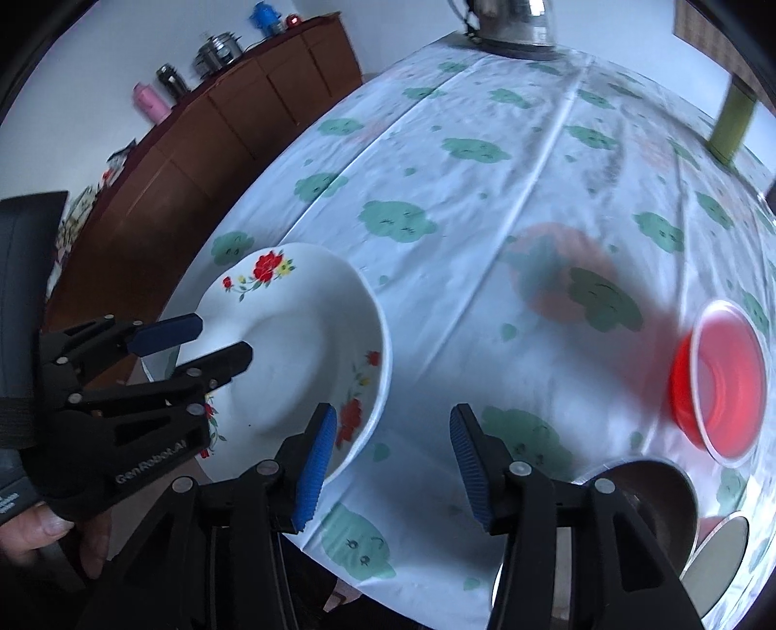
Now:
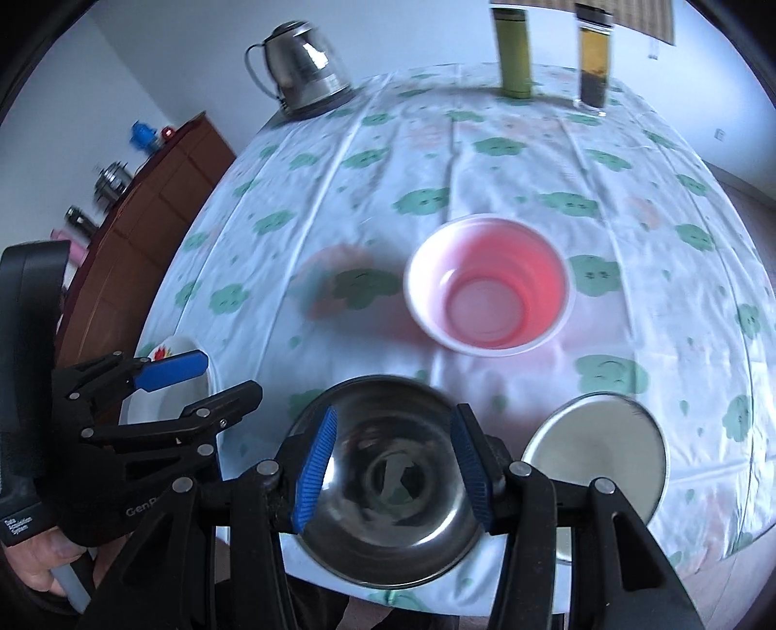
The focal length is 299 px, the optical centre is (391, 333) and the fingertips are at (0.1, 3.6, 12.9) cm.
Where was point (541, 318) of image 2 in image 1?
[730, 427]
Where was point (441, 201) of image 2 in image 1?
[675, 243]
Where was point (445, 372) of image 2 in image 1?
[652, 443]
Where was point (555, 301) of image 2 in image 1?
[750, 422]
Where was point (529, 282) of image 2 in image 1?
[732, 385]
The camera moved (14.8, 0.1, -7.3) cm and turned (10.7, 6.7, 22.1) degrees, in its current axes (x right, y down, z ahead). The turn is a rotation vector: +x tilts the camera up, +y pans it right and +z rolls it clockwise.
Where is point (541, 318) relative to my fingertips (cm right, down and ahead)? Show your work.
Match in image 1: (730, 427)
Lens distortion: too large to triangulate
Estimated depth ≈ 19.4 cm
Right of the camera ≈ 10.7 cm
Down from the camera ≈ -1.0 cm
From the fingertips = (right, down, depth) − fingertips = (10.7, -1.0, 19.4) − (0.1, 3.6, 12.9) = (10.6, -4.6, 6.5) cm
Would closing now pinch that exact spot? no
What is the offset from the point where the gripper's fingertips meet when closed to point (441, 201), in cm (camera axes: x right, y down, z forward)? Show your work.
Match in image 1: (675, 243)
Lens distortion: too large to triangulate
Estimated depth ≈ 29.4 cm
Right of the camera ≈ 5.4 cm
Down from the camera ≈ -14.1 cm
From the fingertips = (right, down, depth) − fingertips = (5.4, -14.1, 29.4) − (0.1, 3.6, 12.9) = (5.3, -17.7, 16.5) cm
Would closing now pinch that exact spot? no
